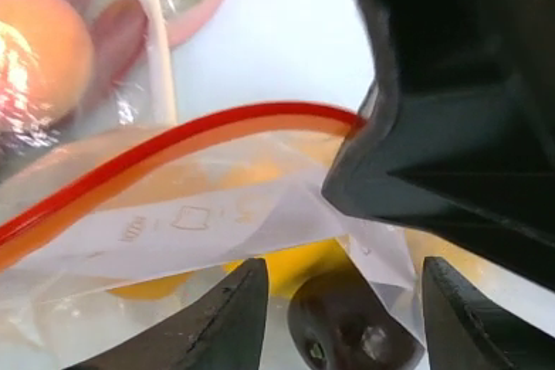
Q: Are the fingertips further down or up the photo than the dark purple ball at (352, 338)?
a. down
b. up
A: b
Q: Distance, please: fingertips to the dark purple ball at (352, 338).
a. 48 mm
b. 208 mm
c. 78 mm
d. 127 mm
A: d
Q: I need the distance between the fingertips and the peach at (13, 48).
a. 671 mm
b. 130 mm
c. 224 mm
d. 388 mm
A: c
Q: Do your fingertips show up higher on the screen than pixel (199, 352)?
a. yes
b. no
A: a
